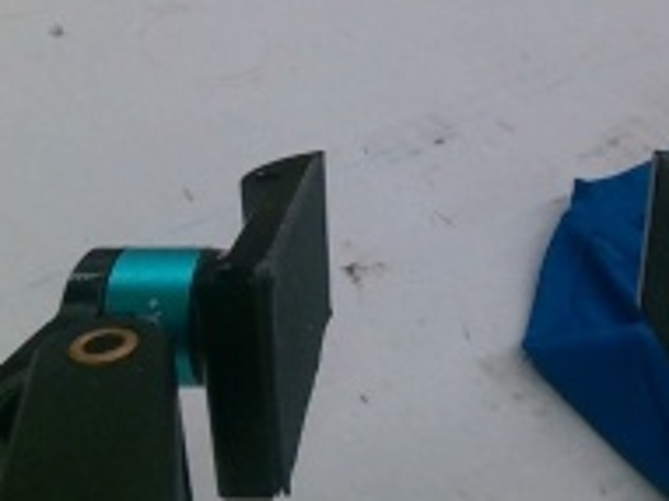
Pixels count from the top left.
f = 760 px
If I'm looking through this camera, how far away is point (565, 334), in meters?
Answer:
I'd estimate 0.220 meters.
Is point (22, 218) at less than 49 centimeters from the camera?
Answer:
yes
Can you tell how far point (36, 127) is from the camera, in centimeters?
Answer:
Roughly 25.8 centimeters.
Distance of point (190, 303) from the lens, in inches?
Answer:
About 3.3 inches.
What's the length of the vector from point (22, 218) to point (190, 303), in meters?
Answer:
I'd say 0.165 meters.
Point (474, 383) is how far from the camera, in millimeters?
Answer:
The camera is 210 millimeters from point (474, 383).
